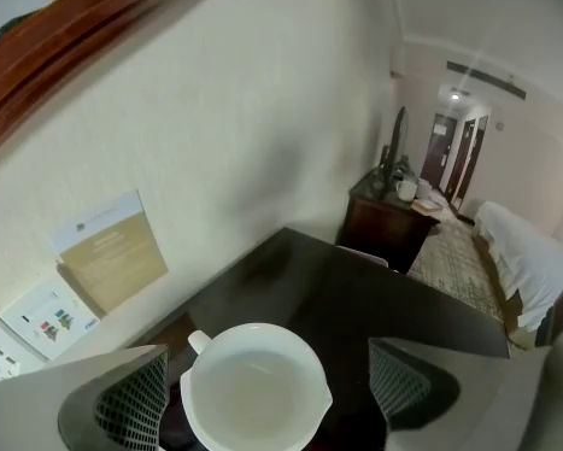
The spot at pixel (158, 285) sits 8.2 in from the camera.
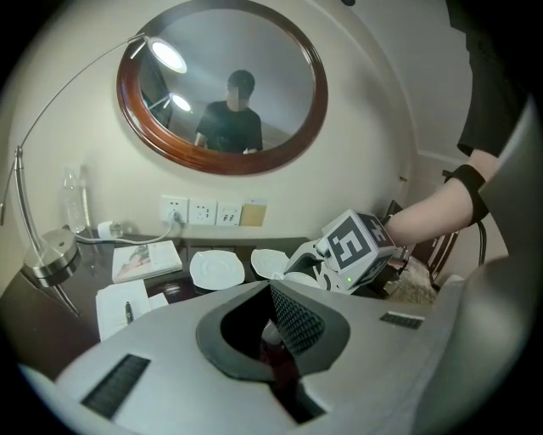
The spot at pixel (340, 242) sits 6.0 in from the camera.
